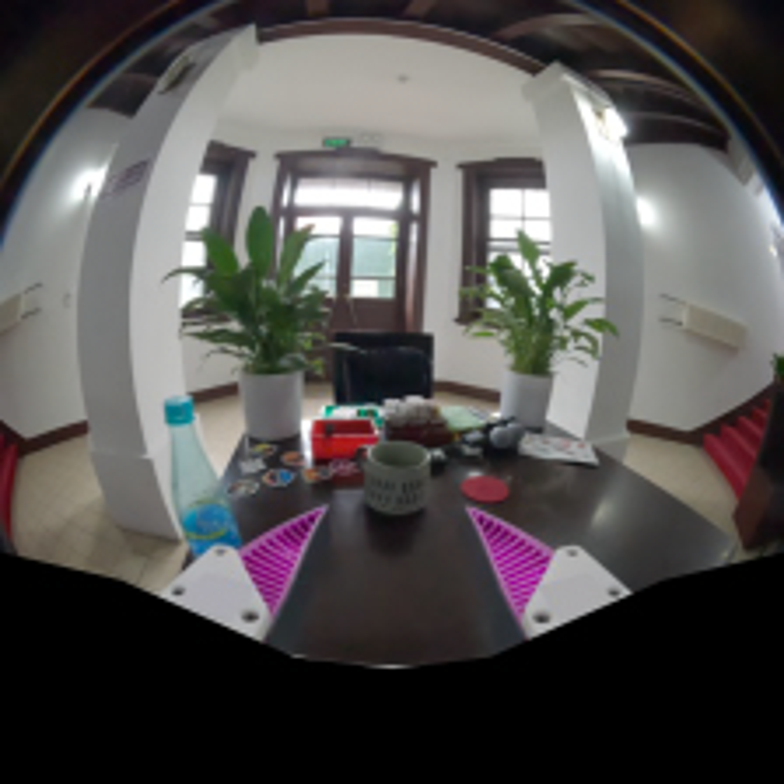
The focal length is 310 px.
The real-world width of the mug is close to 0.09 metres.
